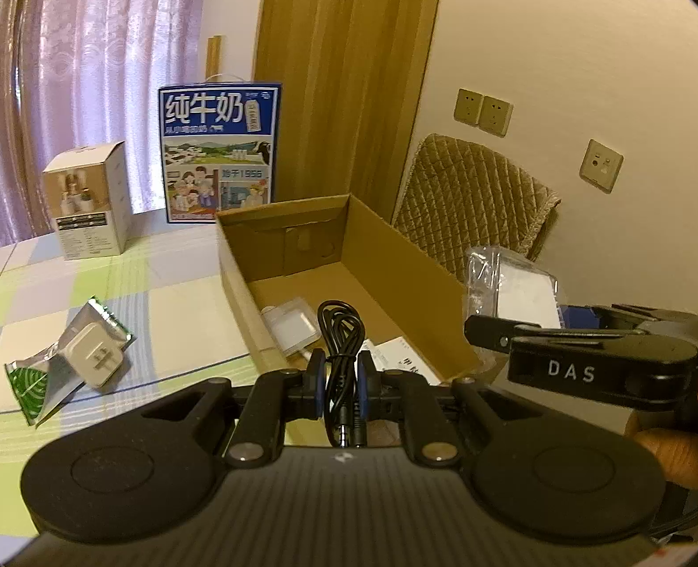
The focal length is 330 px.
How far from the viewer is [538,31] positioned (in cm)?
48.9

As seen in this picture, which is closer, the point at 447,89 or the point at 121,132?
the point at 447,89

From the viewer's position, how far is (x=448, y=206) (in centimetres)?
80.9

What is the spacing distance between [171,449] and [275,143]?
0.573 meters

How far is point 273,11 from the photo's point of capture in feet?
1.640

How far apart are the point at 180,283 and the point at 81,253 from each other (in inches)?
9.20

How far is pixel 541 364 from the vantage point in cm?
12.1

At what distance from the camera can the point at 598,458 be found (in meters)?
0.047

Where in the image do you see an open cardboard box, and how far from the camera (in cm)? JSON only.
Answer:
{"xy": [395, 255], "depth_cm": 44.0}

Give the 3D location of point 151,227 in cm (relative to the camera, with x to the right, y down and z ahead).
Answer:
(-40.0, -11.2, 57.9)

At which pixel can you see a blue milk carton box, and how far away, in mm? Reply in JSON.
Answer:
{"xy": [220, 152], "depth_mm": 532}

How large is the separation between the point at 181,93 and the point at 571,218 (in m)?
0.816

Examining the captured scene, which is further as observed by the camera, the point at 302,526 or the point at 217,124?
the point at 217,124

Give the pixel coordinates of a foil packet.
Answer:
[56,374]

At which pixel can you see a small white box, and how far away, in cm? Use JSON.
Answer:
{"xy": [91, 201], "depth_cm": 41.4}

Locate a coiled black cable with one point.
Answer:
[341, 344]

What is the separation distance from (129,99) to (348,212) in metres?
1.214

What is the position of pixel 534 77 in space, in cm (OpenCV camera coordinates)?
(42.4, -46.5, 55.6)

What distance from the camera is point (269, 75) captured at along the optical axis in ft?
1.958

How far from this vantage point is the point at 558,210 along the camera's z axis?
62.2cm

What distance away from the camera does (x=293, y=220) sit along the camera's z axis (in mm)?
468

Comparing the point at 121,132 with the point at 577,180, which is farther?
the point at 121,132
